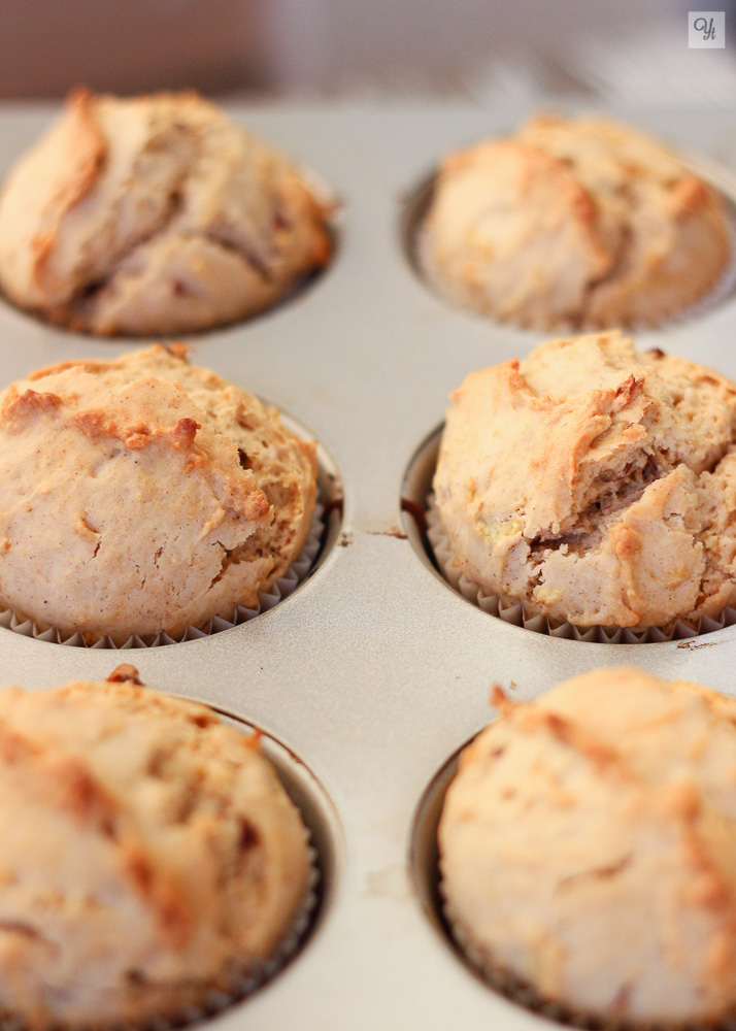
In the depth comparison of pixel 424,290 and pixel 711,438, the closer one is pixel 711,438.
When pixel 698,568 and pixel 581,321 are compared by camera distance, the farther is pixel 581,321.
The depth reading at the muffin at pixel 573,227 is 34.0 cm.
